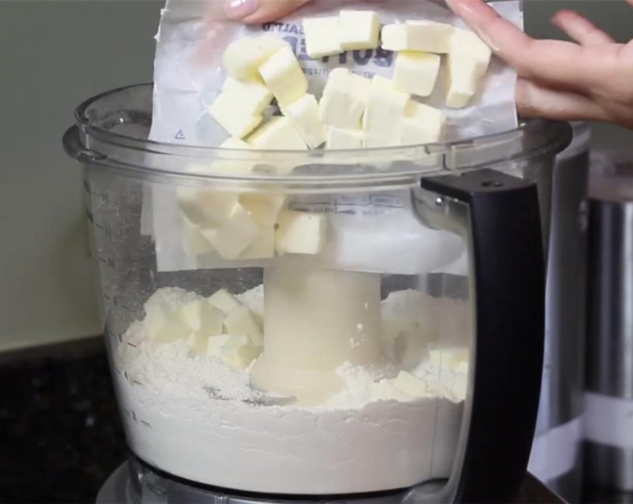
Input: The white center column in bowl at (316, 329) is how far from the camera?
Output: 24.0 in, roughly.
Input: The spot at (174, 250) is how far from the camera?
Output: 24.1 in, roughly.
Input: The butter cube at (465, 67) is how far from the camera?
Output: 23.5 in, roughly.
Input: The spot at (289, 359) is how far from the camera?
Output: 24.1 in, roughly.
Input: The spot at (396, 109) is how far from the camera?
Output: 23.1 in, roughly.
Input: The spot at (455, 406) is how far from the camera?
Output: 23.8 in, roughly.
